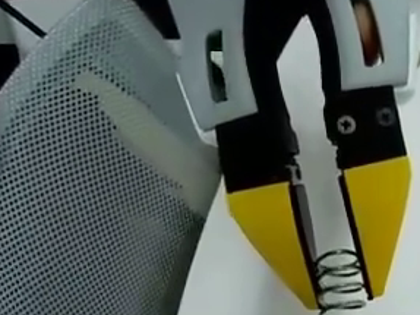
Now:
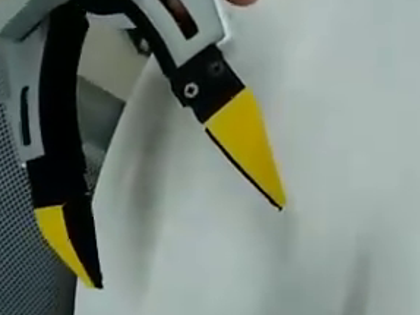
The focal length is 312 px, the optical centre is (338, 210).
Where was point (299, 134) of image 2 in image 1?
[413, 167]
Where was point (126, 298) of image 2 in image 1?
[256, 297]
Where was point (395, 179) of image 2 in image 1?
out of view
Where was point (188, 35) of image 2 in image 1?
moved
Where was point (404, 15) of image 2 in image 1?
out of view
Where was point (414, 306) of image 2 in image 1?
out of view
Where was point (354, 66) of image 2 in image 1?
out of view
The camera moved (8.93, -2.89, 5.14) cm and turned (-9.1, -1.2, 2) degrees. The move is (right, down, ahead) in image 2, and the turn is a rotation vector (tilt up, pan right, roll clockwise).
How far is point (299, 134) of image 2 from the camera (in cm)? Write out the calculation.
In image 1: (413, 167)
Lens distortion: small
With the camera's turn undone = (413, 167) rotated by (9.1, 1.2, -2) degrees = (420, 112)
Shift in x = 420 - 299 = 121 px
Pixels from centre = 420 - 338 = 82 px
Depth = (focal length * move right - pixels from centre * move ahead) / shift = (312 * 8.93 - 82 * 5.14) / 121 = (2786.16 - 421.48) / 121 = 2364.68 / 121 = 19.5 cm
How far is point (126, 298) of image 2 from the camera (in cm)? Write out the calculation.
In image 1: (256, 297)
Lens distortion: too large to triangulate
Estimated depth ≈ 16.7 cm
